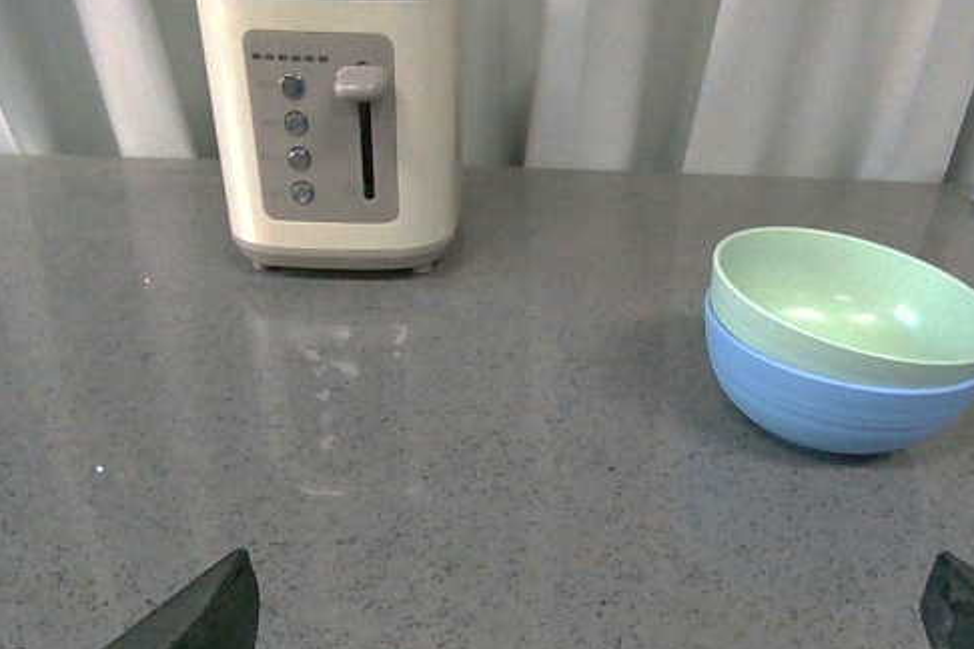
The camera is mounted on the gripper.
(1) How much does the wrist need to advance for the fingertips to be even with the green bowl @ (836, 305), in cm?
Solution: 33.5 centimeters
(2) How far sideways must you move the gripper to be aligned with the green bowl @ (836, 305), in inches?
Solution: right by 6.8 inches
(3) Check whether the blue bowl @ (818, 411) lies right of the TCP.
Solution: yes
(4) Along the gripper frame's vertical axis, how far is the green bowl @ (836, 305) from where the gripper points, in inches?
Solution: down by 3.9 inches
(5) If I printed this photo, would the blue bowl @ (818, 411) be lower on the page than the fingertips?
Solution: no
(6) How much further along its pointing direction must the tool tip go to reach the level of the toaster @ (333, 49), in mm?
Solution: 413 millimeters
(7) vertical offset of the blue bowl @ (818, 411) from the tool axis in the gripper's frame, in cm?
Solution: down by 10.5 centimeters
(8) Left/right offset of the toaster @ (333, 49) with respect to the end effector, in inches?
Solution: left by 4.2 inches
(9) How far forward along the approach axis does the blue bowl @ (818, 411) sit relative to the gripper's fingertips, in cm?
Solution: 22.5 centimeters
